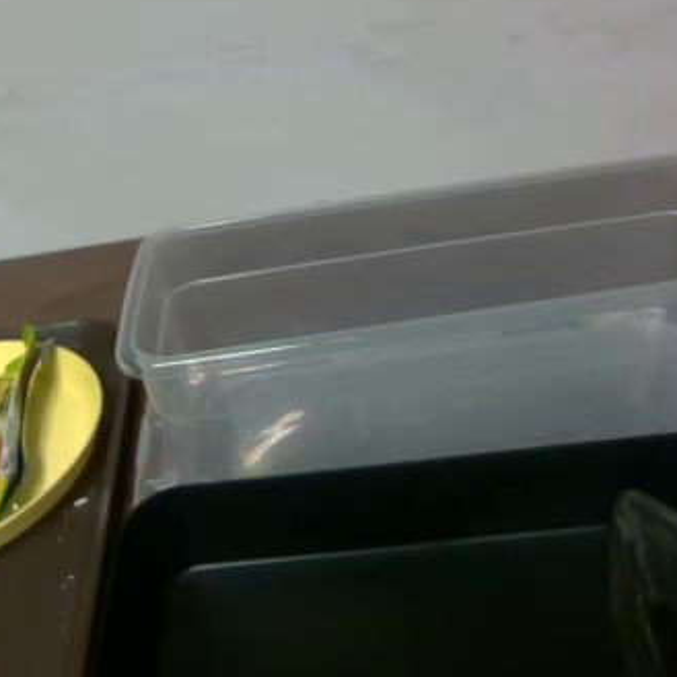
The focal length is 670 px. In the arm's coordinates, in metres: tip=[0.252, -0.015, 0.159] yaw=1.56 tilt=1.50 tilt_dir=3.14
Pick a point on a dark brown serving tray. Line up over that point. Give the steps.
Dark brown serving tray: at (13, 614)
Spot straight below the gripper: below the picture
Offset right in the picture ≈ -0.137 m
Offset up in the picture ≈ 0.118 m
Picture right, in the arm's axes = (cos(yaw), sin(yaw)) = (cos(1.56), sin(1.56)) = (0.011, 1.000)
Picture up, in the arm's axes = (-sin(yaw), cos(yaw)) = (-1.000, 0.011)
Move = offset right · picture right + offset up · picture up = -0.137 · (0.011, 1.000) + 0.118 · (-1.000, 0.011) = (-0.120, -0.136) m
New position = tip + move = (0.252, -0.015) + (-0.120, -0.136) = (0.132, -0.151) m
Length of the move = √((-0.120)² + (-0.136)²) = 0.181 m
Lined up already (within 0.02 m)? 0.181 ≥ 0.02, so no
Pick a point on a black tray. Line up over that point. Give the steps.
Black tray: at (420, 566)
Spot straight below the gripper: below the picture
Offset right in the picture ≈ 0.037 m
Offset up in the picture ≈ 0.122 m
Picture right, in the arm's axes = (cos(yaw), sin(yaw)) = (cos(1.56), sin(1.56)) = (0.011, 1.000)
Picture up, in the arm's axes = (-sin(yaw), cos(yaw)) = (-1.000, 0.011)
Move = offset right · picture right + offset up · picture up = 0.037 · (0.011, 1.000) + 0.122 · (-1.000, 0.011) = (-0.122, 0.038) m
New position = tip + move = (0.252, -0.015) + (-0.122, 0.038) = (0.130, 0.023) m
Length of the move = √((-0.122)² + 0.038²) = 0.128 m
Lined up already (within 0.02 m)? 0.128 ≥ 0.02, so no
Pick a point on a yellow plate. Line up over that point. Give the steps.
Yellow plate: at (58, 426)
Spot straight below the gripper: below the picture
Offset right in the picture ≈ -0.143 m
Offset up in the picture ≈ 0.227 m
Picture right, in the arm's axes = (cos(yaw), sin(yaw)) = (cos(1.56), sin(1.56)) = (0.011, 1.000)
Picture up, in the arm's axes = (-sin(yaw), cos(yaw)) = (-1.000, 0.011)
Move = offset right · picture right + offset up · picture up = -0.143 · (0.011, 1.000) + 0.227 · (-1.000, 0.011) = (-0.229, -0.141) m
New position = tip + move = (0.252, -0.015) + (-0.229, -0.141) = (0.023, -0.156) m
Length of the move = √((-0.229)² + (-0.141)²) = 0.269 m
Lined up already (within 0.02 m)? 0.269 ≥ 0.02, so no
